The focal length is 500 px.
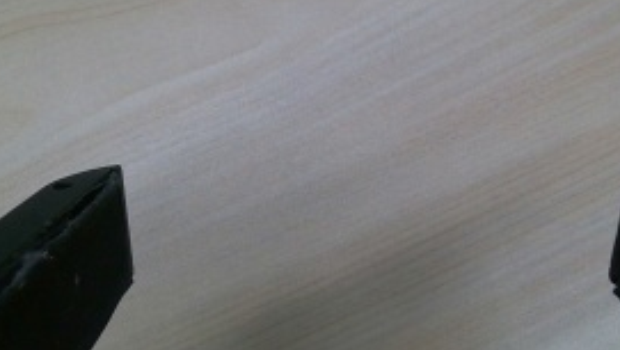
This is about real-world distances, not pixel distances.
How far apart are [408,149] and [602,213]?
2.26 inches

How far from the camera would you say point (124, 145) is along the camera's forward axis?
0.147 metres

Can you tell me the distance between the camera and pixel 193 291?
0.136 meters

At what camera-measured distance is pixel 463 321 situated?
0.132 m

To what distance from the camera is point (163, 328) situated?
0.134m

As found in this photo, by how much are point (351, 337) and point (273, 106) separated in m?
0.069

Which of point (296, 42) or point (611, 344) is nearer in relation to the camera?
point (611, 344)

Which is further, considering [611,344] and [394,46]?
[394,46]

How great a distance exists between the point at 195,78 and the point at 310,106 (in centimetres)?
3.6

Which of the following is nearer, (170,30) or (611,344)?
(611,344)

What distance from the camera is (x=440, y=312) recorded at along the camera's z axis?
0.133 m

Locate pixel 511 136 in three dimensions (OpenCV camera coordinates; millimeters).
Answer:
(59, -12, 144)

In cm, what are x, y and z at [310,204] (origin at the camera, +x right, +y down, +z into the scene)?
(0.0, 0.8, 14.1)

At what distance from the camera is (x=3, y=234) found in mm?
69

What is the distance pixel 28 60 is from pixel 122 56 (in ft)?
0.096

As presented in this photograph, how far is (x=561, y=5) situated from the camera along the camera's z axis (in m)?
0.154

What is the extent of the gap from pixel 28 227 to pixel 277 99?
8.9 cm

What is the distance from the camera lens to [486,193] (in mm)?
140

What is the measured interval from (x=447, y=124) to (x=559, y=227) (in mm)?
42

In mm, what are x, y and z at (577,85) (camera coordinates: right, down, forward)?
(82, -27, 147)

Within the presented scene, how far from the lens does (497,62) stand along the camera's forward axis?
15.0 cm
